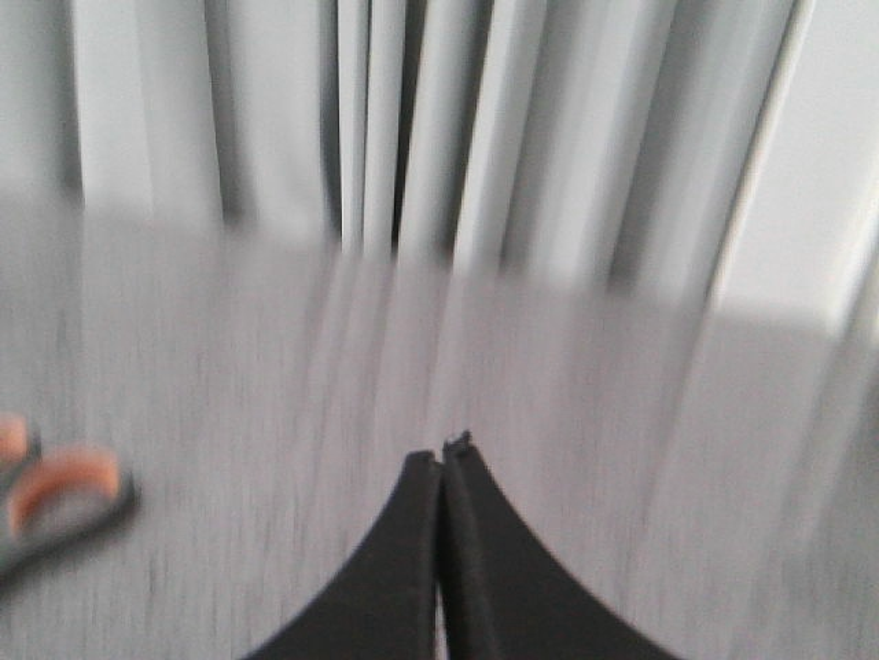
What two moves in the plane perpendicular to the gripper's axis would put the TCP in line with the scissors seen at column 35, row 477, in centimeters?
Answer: left: 15.5 cm and down: 7.7 cm
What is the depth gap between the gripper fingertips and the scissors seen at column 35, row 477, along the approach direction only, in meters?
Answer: 0.124 m
